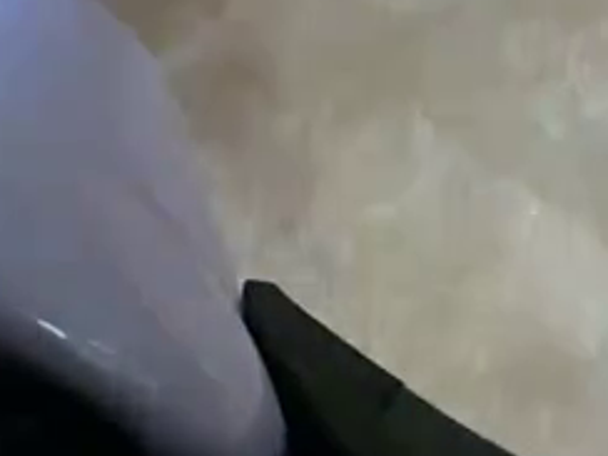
Q: Compared to pixel 188,51, how much farther from the lens is pixel 489,370 (cm)? Reply in plain English.
A: The distance from the camera to pixel 489,370 exceeds that to pixel 188,51 by 3.8 centimetres.
Q: Calculate the distance from pixel 489,357 to pixel 492,255. (in cm) Reply in plain English.
A: The actual distance between pixel 489,357 and pixel 492,255 is close to 2.5 centimetres.
Q: Depth to pixel 479,130, please. (in cm) Reply in plain English.
A: Pixel 479,130 sits 17.9 centimetres from the camera.
Q: If I'm looking through this camera, how far away is pixel 352,135 (cm)? Reply in plain English.
A: In this image, the depth of pixel 352,135 is roughly 17.4 centimetres.
Q: Distance of pixel 492,255 from the lens (cm)? Reply in plain English.
A: Looking through the camera, pixel 492,255 is about 18.9 centimetres away.
Q: Less than 15 centimetres between the lens and pixel 489,357?
A: Nope.
